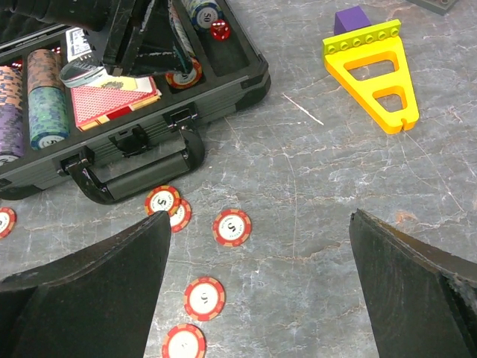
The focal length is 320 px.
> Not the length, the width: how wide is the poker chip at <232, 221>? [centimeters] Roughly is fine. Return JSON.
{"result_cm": 4}
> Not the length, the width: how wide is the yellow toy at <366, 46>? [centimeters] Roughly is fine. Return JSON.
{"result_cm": 8}
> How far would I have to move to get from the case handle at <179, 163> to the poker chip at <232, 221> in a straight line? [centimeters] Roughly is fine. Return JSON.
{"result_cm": 9}
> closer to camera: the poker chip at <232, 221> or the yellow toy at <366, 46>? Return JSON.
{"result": "poker chip"}
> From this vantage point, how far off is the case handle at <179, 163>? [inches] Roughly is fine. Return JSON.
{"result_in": 14}
